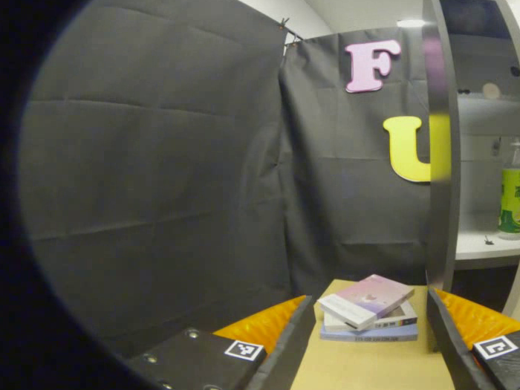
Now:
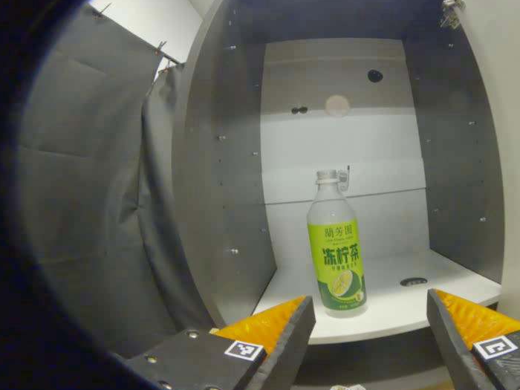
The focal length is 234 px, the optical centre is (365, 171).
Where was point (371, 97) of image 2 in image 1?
[514, 87]
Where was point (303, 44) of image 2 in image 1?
[459, 40]
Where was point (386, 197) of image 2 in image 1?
out of view
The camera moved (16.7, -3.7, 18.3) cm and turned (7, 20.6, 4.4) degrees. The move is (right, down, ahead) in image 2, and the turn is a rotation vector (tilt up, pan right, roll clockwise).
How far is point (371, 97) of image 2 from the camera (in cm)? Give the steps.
Match in image 1: (514, 87)
Lens distortion: too large to triangulate
Estimated depth: about 46.8 cm
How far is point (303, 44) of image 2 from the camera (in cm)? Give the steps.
Match in image 1: (459, 40)
Lens distortion: too large to triangulate
Estimated depth: about 44.9 cm
